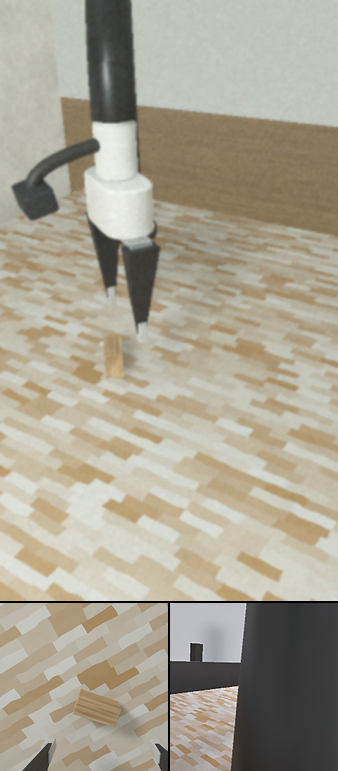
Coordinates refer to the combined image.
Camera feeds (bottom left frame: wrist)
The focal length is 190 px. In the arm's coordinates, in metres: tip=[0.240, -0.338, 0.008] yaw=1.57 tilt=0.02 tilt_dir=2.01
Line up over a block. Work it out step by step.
Block: pixel (97, 708)
Spot straight below the gripper: (100, 720)
Offset right in the image ≈ -0.004 m
Offset up in the image ≈ 0.024 m
Image right, in the arm's axes = (cos(yaw), sin(yaw)) = (cos(1.57), sin(1.57)) = (0.001, 1.000)
Image up, in the arm's axes = (-sin(yaw), cos(yaw)) = (-1.000, 0.001)
Move = offset right × image right + offset up × image up = -0.004 × (0.001, 1.000) + 0.024 × (-1.000, 0.001) = (-0.024, -0.004) m
New position = tip + move = (0.240, -0.338) + (-0.024, -0.004) = (0.216, -0.342) m
Length of the move = √((-0.024)² + (-0.004)²) = 0.024 m
Already lined up (within 0.02 m)? 0.024 ≥ 0.02, so no
